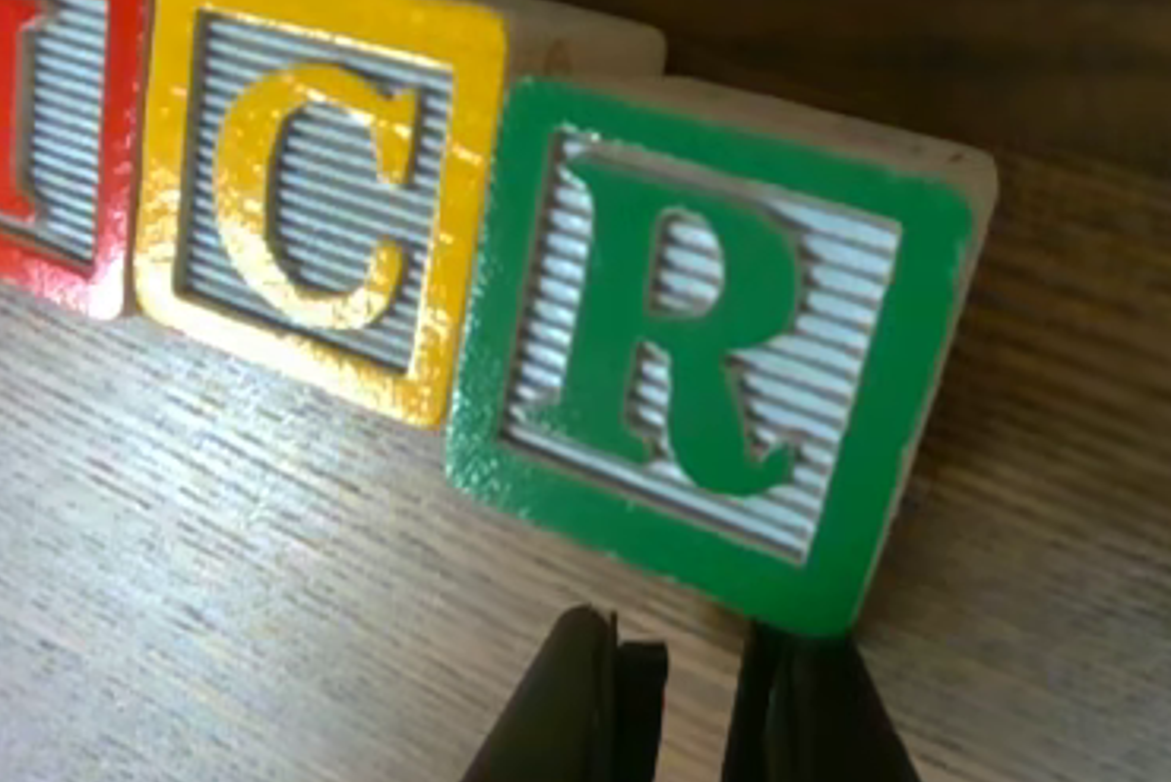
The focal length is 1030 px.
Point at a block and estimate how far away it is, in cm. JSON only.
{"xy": [729, 239], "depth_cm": 6.2}
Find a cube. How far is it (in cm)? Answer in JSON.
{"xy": [4, 90], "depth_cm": 8.3}
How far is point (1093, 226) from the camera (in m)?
0.083
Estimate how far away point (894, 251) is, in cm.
5.9
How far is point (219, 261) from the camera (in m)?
0.079
